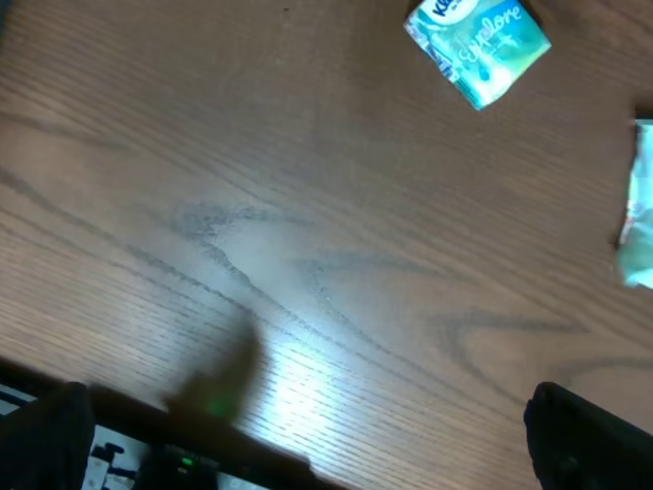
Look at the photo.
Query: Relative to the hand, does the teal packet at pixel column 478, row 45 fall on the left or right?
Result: right
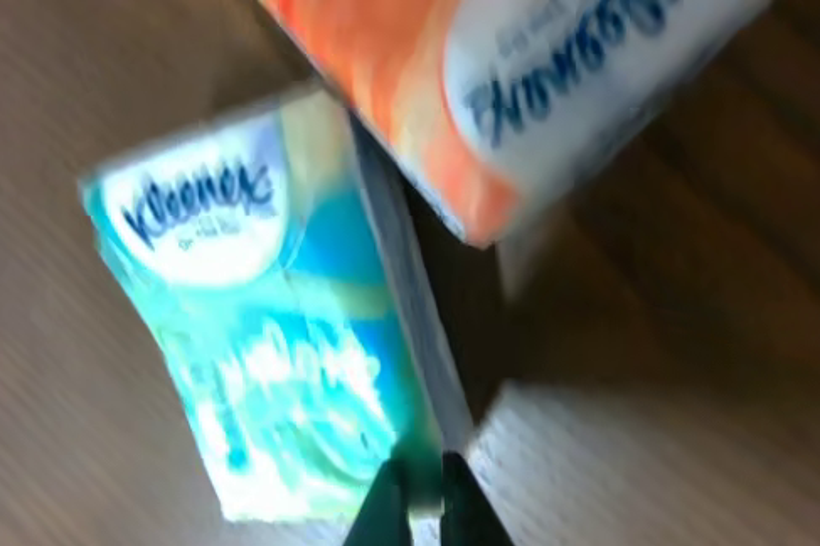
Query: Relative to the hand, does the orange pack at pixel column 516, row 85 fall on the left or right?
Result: right
